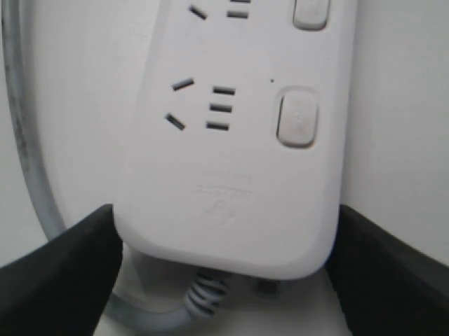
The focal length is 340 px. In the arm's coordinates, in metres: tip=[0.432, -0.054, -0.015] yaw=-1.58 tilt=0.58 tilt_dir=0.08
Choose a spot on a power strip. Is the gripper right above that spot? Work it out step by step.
Power strip: pixel (231, 174)
Where the gripper would land: (228, 244)
Offset right in the picture ≈ 0.002 m
Offset up in the picture ≈ 0.020 m
Picture right, in the arm's axes = (cos(yaw), sin(yaw)) = (cos(-1.58), sin(-1.58)) = (-0.009, -1.000)
Picture up, in the arm's axes = (-sin(yaw), cos(yaw)) = (1.000, -0.009)
Move = offset right × picture right + offset up × picture up = 0.002 × (-0.009, -1.000) + 0.020 × (1.000, -0.009) = (0.020, -0.002) m
Goal = tip + move = (0.432, -0.054) + (0.020, -0.002) = (0.452, -0.056) m
Distance to move = √(0.020² + (-0.002)²) = 0.02010 m
Lined up (within 0.02 m)? 0.02010 ≥ 0.02, so no
